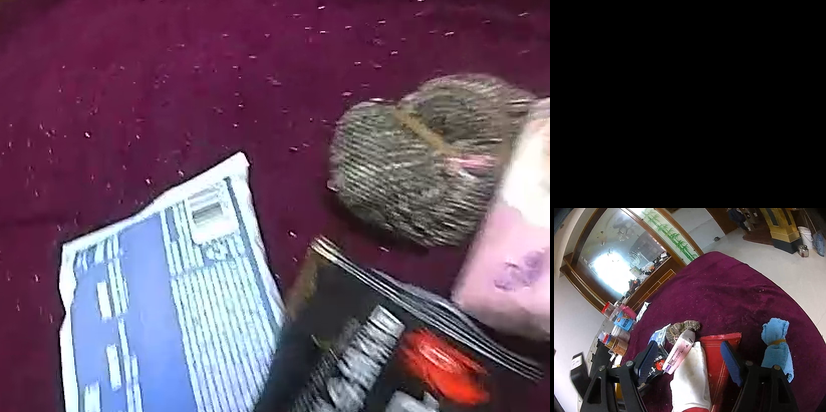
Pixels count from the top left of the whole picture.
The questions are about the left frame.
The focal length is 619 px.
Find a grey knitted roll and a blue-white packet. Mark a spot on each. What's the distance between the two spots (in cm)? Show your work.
Grey knitted roll: pixel (427, 173), depth ≈ 18.2 cm
Blue-white packet: pixel (166, 343), depth ≈ 18.4 cm
Difference across the image ≈ 9.4 cm
Depth difference = 18.4 − 18.2 = 0.2 cm
Total distance = √(difference across the image² + depth difference²) = √(9.4² + 0.2²) = 9.4 cm
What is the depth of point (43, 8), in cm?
43.6
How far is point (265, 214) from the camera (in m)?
0.23
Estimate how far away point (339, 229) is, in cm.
21.8
